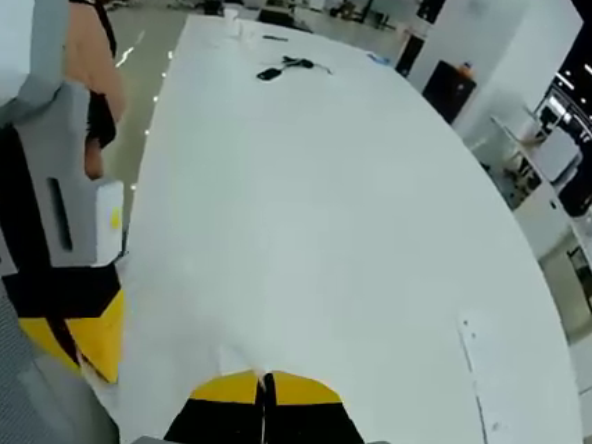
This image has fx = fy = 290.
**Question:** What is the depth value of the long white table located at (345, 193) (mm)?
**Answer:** 597 millimetres

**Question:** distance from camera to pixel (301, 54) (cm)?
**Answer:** 110.7 centimetres

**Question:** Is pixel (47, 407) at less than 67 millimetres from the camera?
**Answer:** no

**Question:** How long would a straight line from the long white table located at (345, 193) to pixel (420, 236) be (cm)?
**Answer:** 19.1 centimetres

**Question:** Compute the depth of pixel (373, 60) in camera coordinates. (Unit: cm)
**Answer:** 146.2 centimetres

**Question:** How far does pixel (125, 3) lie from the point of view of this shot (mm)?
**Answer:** 3507 millimetres

